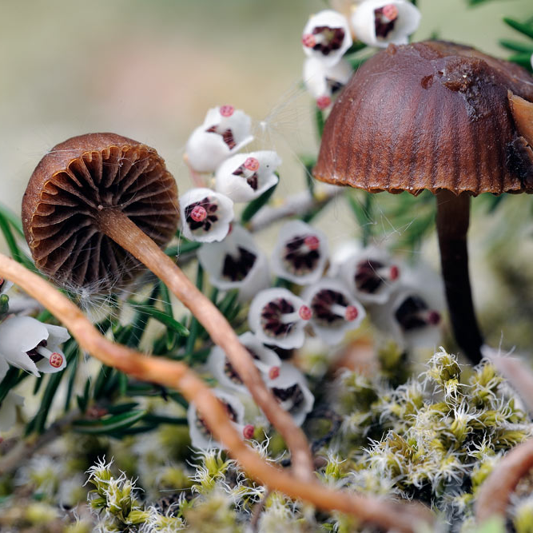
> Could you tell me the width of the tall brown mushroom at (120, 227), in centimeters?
0.9
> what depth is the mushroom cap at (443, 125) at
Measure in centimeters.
6.0
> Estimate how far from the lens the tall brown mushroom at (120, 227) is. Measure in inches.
2.4
